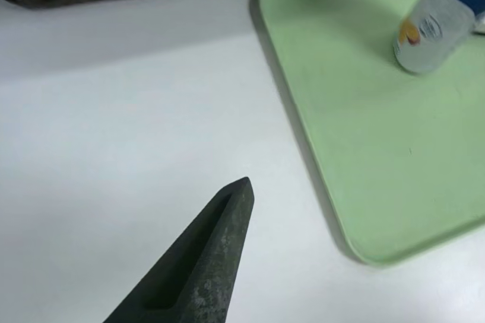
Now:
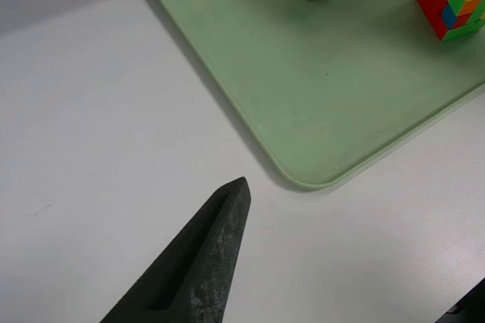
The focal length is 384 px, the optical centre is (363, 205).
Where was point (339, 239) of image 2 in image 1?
[386, 319]
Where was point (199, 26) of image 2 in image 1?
[304, 81]
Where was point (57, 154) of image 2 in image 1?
[151, 184]
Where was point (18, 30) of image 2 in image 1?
[144, 58]
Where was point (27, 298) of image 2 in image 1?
[98, 316]
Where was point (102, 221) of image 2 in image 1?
hidden
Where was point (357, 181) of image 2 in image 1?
[415, 264]
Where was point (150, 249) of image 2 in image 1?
hidden
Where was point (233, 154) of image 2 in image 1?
[307, 215]
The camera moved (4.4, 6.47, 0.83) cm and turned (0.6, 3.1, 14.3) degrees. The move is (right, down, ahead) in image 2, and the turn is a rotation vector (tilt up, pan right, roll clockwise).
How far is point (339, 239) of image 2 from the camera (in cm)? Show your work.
Same point in image 1: (386, 319)
Lens distortion: small
Without the rotation = (386, 319) rotated by (-0.6, -3.1, -14.3) degrees = (393, 316)
Shift in y = 316 − 239 = 77 px
Pixels from centre = 316 − 205 = 111 px
Depth = (focal length × move down − pixels from centre × move ahead) ÷ shift = (384 × 6.47 − 111 × 0.83) ÷ 77 = (2484.48 − 92.13) ÷ 77 = 2392.35 ÷ 77 = 31.1 cm
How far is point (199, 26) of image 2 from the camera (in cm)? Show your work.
Same point in image 1: (304, 81)
Lens distortion: small
Without the rotation = (304, 81) rotated by (-0.6, -3.1, -14.3) degrees = (254, 105)
Shift in y = 105 − 26 = 79 px
Pixels from centre = 105 − 205 = -100 px
Depth = (focal length × move down − pixels from centre × move ahead) ÷ shift = (384 × 6.47 − (-100) × 0.83) ÷ 79 = (2484.48 − (-83)) ÷ 79 = 2567.48 ÷ 79 = 32.5 cm
